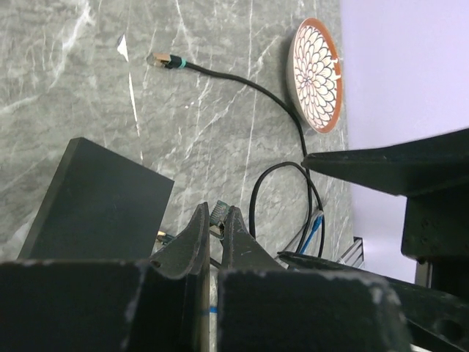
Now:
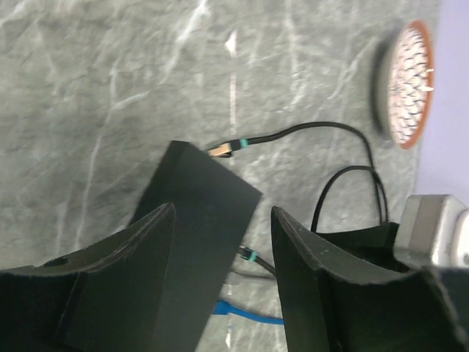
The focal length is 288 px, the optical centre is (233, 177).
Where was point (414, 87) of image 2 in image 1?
[326, 78]
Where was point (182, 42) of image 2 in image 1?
[68, 48]
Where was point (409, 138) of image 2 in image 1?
[327, 123]
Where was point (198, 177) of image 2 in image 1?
[98, 169]
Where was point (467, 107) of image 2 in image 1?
[378, 92]
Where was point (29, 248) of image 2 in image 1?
out of view
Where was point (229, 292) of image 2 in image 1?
hidden
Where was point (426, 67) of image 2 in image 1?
[331, 59]
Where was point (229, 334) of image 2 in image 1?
hidden
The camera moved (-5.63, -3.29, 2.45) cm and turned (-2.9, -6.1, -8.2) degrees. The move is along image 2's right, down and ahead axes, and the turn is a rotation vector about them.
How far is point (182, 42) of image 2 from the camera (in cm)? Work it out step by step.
Match in image 1: (68, 48)
Lens distortion: small
Without the rotation = (68, 48) rotated by (2.9, 6.1, 8.2) degrees = (123, 17)
Disparity in x = 123 − 182 = -59 px
Pixels from centre = 123 − 233 = -110 px
Depth = (focal length × move right − pixels from centre × move ahead) ÷ disparity = (288 × (-5.63) − (-110) × 2.45) ÷ (-59) = (-1621.44 − (-269.5)) ÷ (-59) = -1351.94 ÷ (-59) = 22.9 cm
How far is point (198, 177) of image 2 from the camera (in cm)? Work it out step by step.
Match in image 1: (98, 169)
Lens distortion: small
Without the rotation = (98, 169) rotated by (2.9, 6.1, 8.2) degrees = (137, 139)
Disparity in x = 137 − 198 = -61 px
Pixels from centre = 137 − 233 = -96 px
Depth = (focal length × move right − pixels from centre × move ahead) ÷ disparity = (288 × (-5.63) − (-96) × 2.45) ÷ (-61) = (-1621.44 − (-235.2)) ÷ (-61) = -1386.24 ÷ (-61) = 22.7 cm
